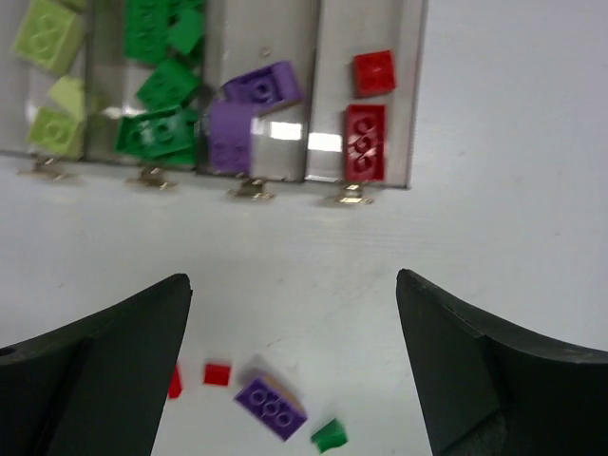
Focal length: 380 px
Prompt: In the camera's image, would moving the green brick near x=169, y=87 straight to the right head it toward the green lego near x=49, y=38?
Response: no

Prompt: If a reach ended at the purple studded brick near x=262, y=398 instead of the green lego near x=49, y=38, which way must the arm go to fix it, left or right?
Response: left

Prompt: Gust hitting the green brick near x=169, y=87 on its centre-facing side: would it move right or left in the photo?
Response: left

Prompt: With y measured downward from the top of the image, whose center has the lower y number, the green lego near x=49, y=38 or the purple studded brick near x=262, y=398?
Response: the green lego

